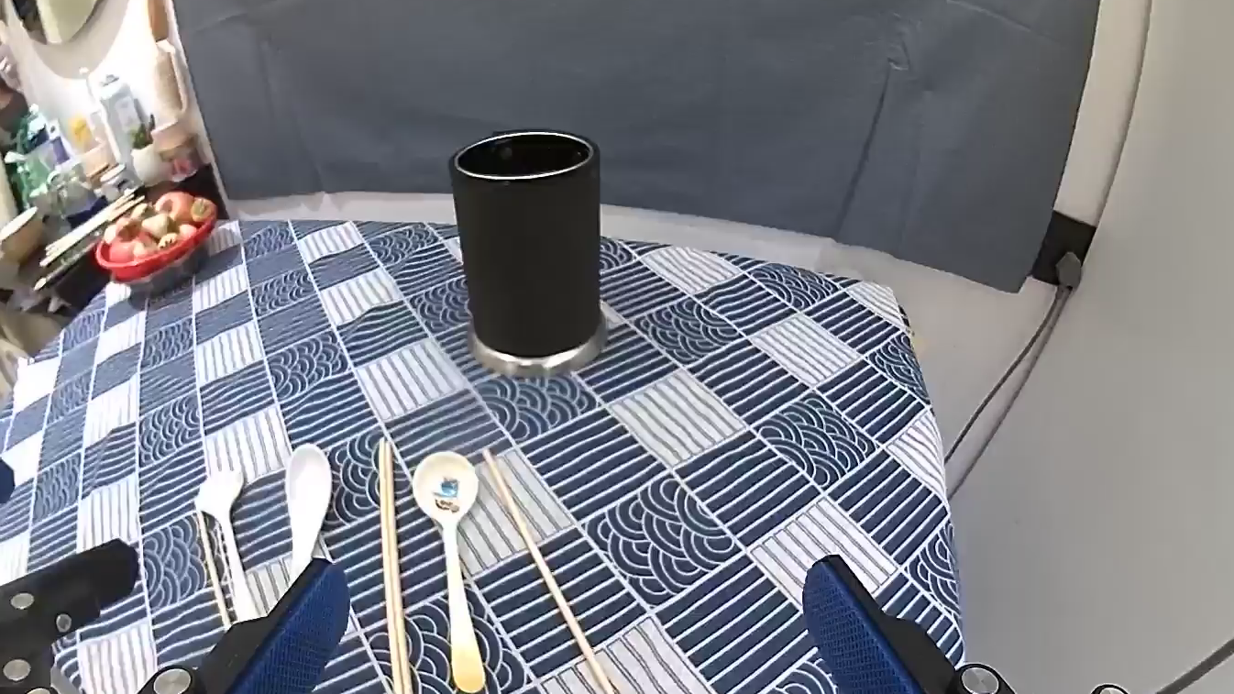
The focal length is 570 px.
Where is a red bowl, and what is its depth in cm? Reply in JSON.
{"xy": [149, 265], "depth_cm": 52.4}
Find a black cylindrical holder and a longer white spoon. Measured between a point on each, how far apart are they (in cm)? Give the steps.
Black cylindrical holder: pixel (526, 191), depth ≈ 33.9 cm
Longer white spoon: pixel (221, 489), depth ≈ 35.3 cm
Difference across the image ≈ 30.0 cm
Depth difference = 35.3 - 33.9 = 1.4 cm
Distance = √(difference across the image² + depth difference²) = √(30.0² + 1.4²) = 30.0 cm
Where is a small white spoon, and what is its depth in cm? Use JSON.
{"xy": [445, 484], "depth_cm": 36.2}
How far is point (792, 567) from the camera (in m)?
0.314
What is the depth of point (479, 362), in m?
0.455
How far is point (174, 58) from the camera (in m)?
0.588
